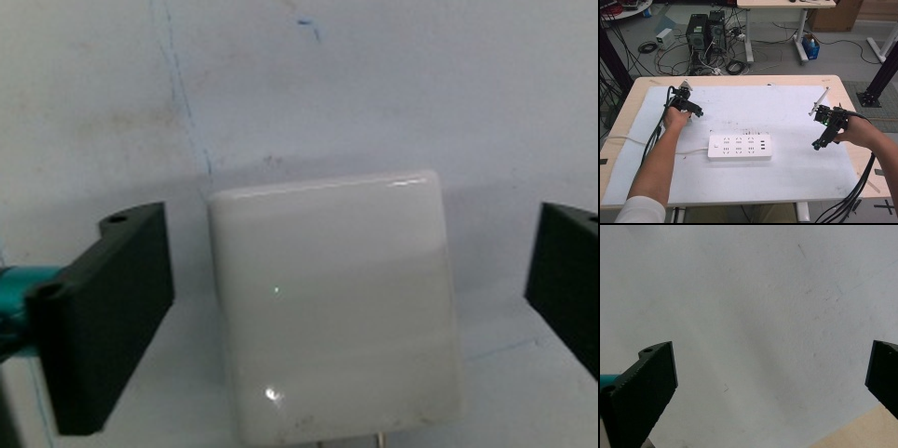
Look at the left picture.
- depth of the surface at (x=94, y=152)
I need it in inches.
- 4.3 in
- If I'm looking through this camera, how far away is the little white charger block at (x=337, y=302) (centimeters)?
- 8.2 cm
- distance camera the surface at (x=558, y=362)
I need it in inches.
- 4.2 in
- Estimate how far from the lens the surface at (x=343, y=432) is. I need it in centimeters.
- 8.1 cm
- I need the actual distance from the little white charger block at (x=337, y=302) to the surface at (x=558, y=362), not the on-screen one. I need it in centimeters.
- 6.6 cm
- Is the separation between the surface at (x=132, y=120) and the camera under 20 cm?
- yes
